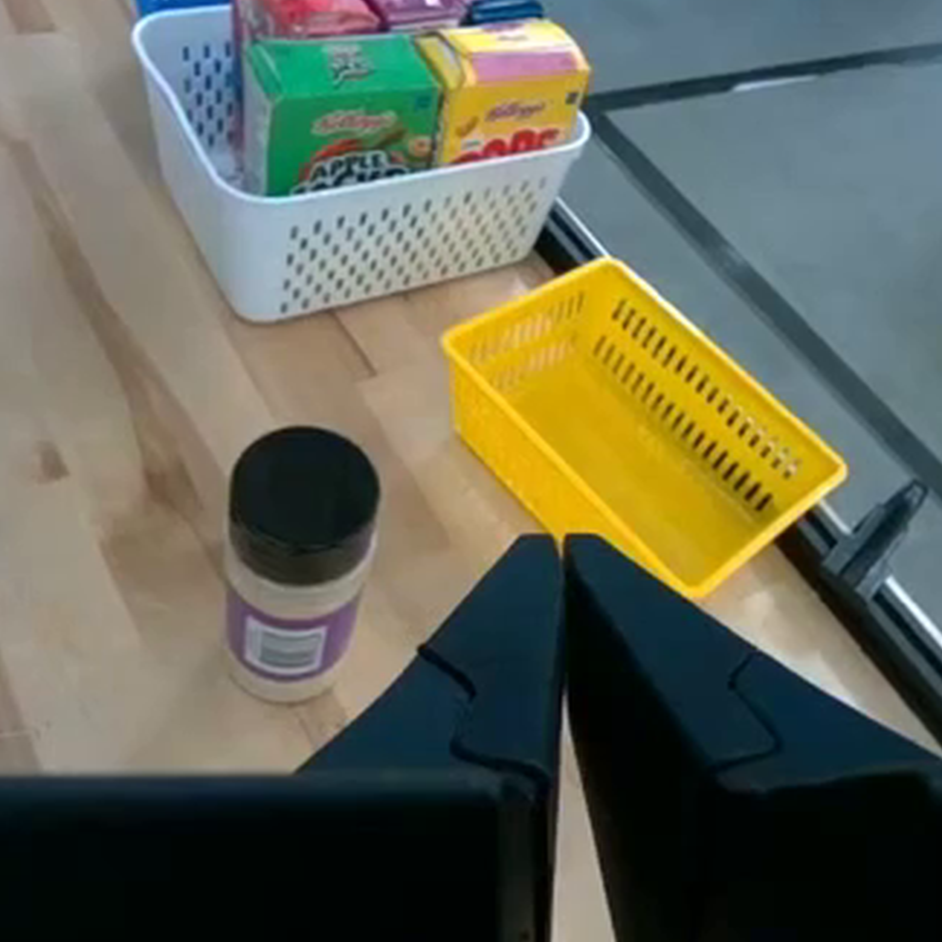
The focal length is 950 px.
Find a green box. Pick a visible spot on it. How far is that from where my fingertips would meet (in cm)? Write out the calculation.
Where the fingertips would meet: pixel (580, 589), depth ≈ 10.9 cm
Green box: pixel (343, 94), depth ≈ 37.8 cm
Ahead = object depth - fingertip depth = 37.8 - 10.9 = 26.9 cm
Right of the fingertips ≈ -6.8 cm
Down from the fingertips ≈ -15.1 cm
Straight-line distance = √(ahead² + right² + down²) = √(26.9² + (-6.8)² + (-15.1)²) = 31.6 cm
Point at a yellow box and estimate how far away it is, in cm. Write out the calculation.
Location: (511, 68)
Edge pixels: (498, 24), (519, 153)
Size in pixels = √((519 - 498)² + (153 - 24)²) = 131 px
Actual size ≈ 5.6 cm
Depth = focal length × actual size / size in pixels = 950 × 5.6 / 131 = 40.6 cm
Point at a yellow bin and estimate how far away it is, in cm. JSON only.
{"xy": [653, 456], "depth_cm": 45.5}
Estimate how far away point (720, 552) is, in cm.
42.9
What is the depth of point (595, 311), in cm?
46.1
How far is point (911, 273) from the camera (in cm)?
205.8
